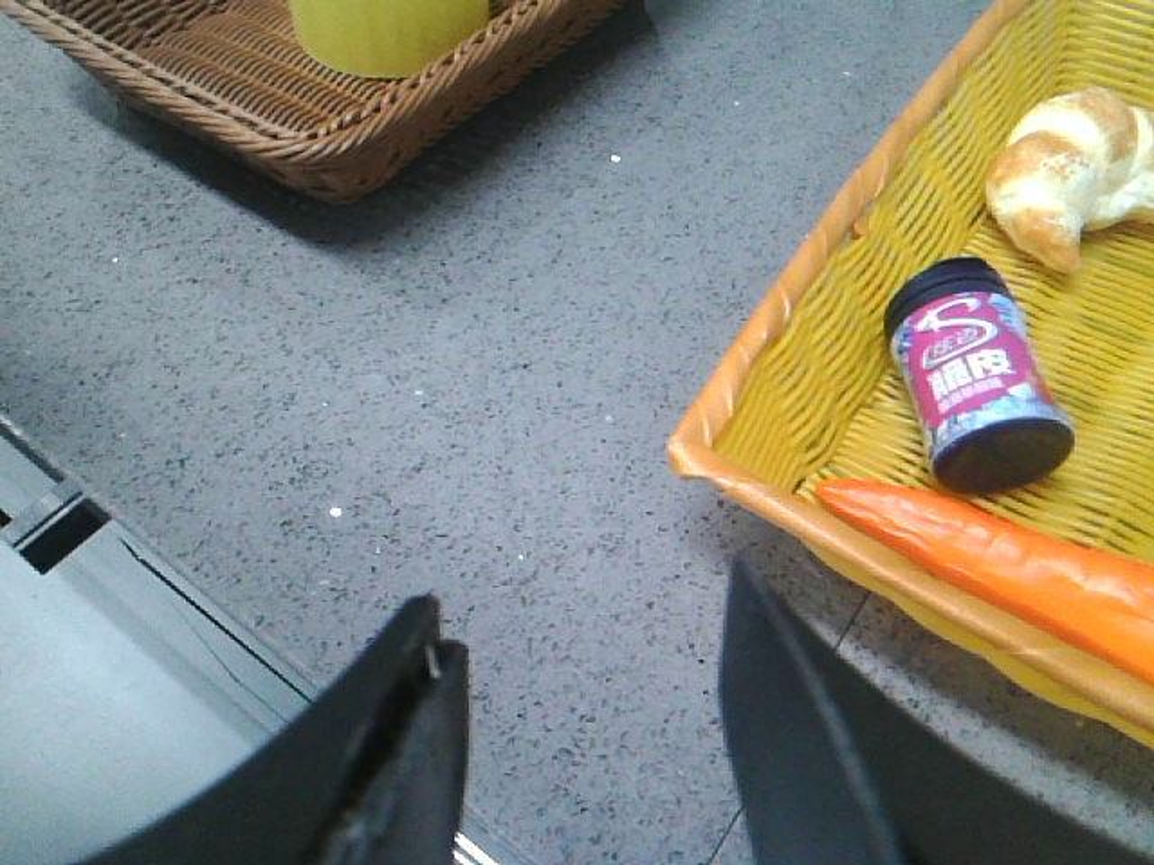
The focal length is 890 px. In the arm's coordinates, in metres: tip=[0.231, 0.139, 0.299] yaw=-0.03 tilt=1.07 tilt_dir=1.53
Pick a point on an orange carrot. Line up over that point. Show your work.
Orange carrot: pixel (990, 564)
Where the gripper would land: below the image
Gap right in the image: about 0.132 m
Gap up in the image: about 0.098 m
Image right, in the arm's axes = (cos(yaw), sin(yaw)) = (cos(-0.03), sin(-0.03)) = (1.000, -0.030)
Image up, in the arm's axes = (-sin(yaw), cos(yaw)) = (0.030, 1.000)
Move = gap right * image right + gap up * image up = 0.132 * (1.000, -0.030) + 0.098 * (0.030, 1.000) = (0.135, 0.094) m
New position = tip + move = (0.231, 0.139) + (0.135, 0.094) = (0.366, 0.233) m
Length of the move = sqrt(0.135^2 + 0.094^2) = 0.165 m
Already lined up (within 0.02 m)? 0.165 >= 0.02, so no
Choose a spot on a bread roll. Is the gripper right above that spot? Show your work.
Bread roll: pixel (1075, 166)
Where the gripper would land: below the image
Gap right in the image: about 0.214 m
Gap up in the image: about 0.277 m
Image right, in the arm's axes = (cos(yaw), sin(yaw)) = (cos(-0.03), sin(-0.03)) = (1.000, -0.030)
Image up, in the arm's axes = (-sin(yaw), cos(yaw)) = (0.030, 1.000)
Move = gap right * image right + gap up * image up = 0.214 * (1.000, -0.030) + 0.277 * (0.030, 1.000) = (0.222, 0.271) m
New position = tip + move = (0.231, 0.139) + (0.222, 0.271) = (0.453, 0.410) m
Length of the move = sqrt(0.222^2 + 0.271^2) = 0.350 m
Lined up (within 0.02 m)? 0.350 >= 0.02, so no
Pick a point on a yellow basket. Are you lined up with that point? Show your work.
Yellow basket: pixel (776, 388)
Where the gripper would land: below the image
Gap right in the image: about 0.069 m
Gap up in the image: about 0.156 m
Image right, in the arm's axes = (cos(yaw), sin(yaw)) = (cos(-0.03), sin(-0.03)) = (1.000, -0.030)
Image up, in the arm's axes = (-sin(yaw), cos(yaw)) = (0.030, 1.000)
Move = gap right * image right + gap up * image up = 0.069 * (1.000, -0.030) + 0.156 * (0.030, 1.000) = (0.074, 0.154) m
New position = tip + move = (0.231, 0.139) + (0.074, 0.154) = (0.305, 0.293) m
Length of the move = sqrt(0.074^2 + 0.154^2) = 0.171 m
Lined up (within 0.02 m)? 0.171 >= 0.02, so no
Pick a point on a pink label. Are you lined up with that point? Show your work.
Pink label: pixel (976, 377)
Where the gripper would land: below the image
Gap right in the image: about 0.139 m
Gap up in the image: about 0.159 m
Image right, in the arm's axes = (cos(yaw), sin(yaw)) = (cos(-0.03), sin(-0.03)) = (1.000, -0.030)
Image up, in the arm's axes = (-sin(yaw), cos(yaw)) = (0.030, 1.000)
Move = gap right * image right + gap up * image up = 0.139 * (1.000, -0.030) + 0.159 * (0.030, 1.000) = (0.144, 0.155) m
New position = tip + move = (0.231, 0.139) + (0.144, 0.155) = (0.375, 0.294) m
Length of the move = sqrt(0.144^2 + 0.155^2) = 0.212 m
Lined up (within 0.02 m)? 0.212 >= 0.02, so no
